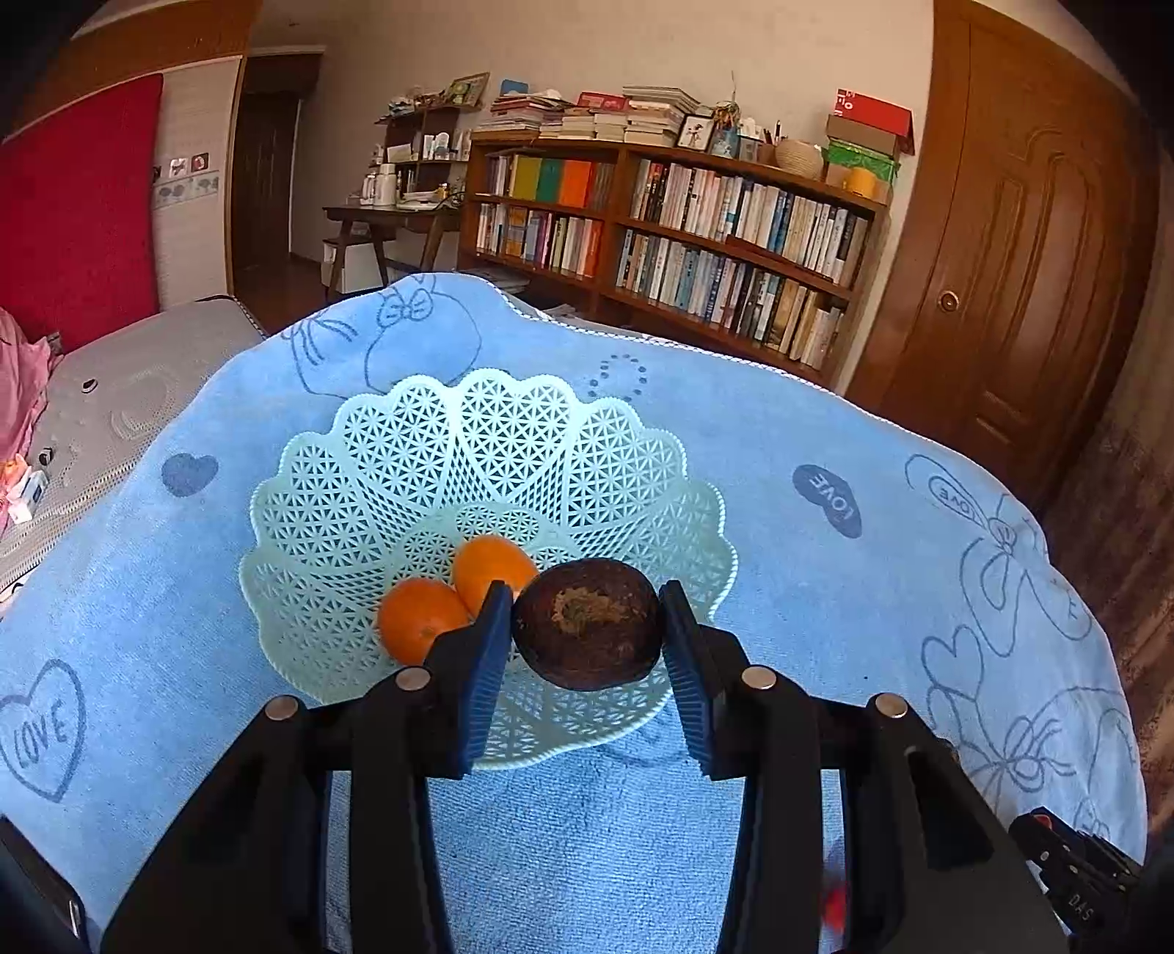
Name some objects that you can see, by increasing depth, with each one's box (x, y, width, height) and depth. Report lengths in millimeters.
- orange fruit: [376, 578, 94, 88], 163 mm
- orange fruit: [451, 535, 87, 80], 187 mm
- light blue plastic basket: [240, 369, 497, 399], 243 mm
- woven basket: [775, 139, 49, 40], 869 mm
- book: [789, 292, 30, 68], 1048 mm
- book: [558, 160, 34, 48], 1440 mm
- wooden bookshelf: [459, 131, 429, 256], 1473 mm
- book: [535, 159, 28, 44], 1488 mm
- book: [510, 156, 32, 44], 1511 mm
- wooden desk: [324, 204, 137, 98], 1790 mm

